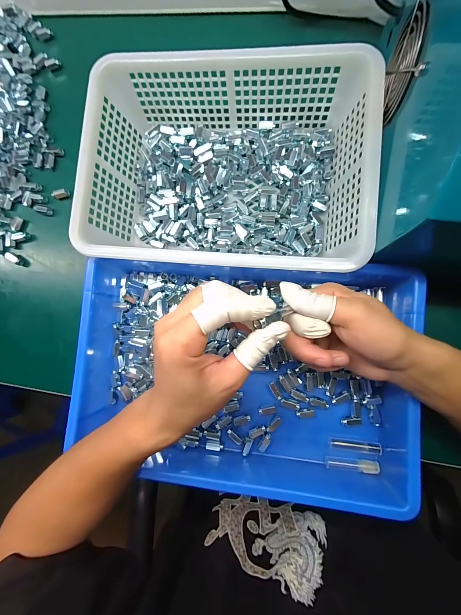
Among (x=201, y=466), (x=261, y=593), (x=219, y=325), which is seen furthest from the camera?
(x=201, y=466)

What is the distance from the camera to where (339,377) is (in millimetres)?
310

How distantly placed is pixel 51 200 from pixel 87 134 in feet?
0.470

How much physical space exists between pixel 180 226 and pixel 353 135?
0.739 ft

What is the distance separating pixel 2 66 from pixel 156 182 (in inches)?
12.80

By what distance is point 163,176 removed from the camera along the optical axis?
13.38 inches

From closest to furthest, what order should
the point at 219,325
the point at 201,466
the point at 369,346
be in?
the point at 219,325, the point at 369,346, the point at 201,466

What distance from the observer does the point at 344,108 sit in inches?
11.79

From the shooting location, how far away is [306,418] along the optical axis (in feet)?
1.016

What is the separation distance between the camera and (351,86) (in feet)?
0.926

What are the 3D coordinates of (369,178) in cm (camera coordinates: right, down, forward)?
(13.7, -12.8, 25.3)

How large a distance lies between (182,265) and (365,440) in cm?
30.5

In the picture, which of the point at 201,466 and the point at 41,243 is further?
the point at 41,243

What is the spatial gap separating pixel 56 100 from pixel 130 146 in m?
0.177

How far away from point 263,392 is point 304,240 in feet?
0.654

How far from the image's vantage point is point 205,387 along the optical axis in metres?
0.173

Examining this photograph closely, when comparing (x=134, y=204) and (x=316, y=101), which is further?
(x=134, y=204)

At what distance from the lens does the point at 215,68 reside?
0.286 meters

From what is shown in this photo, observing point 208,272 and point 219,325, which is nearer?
point 219,325

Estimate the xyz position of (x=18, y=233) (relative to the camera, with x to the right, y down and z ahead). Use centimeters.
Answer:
(-31.2, -10.8, 37.6)

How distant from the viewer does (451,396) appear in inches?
8.35

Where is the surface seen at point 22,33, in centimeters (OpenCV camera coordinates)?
(-32.7, -43.0, 40.1)

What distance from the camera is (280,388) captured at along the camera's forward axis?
0.317 metres
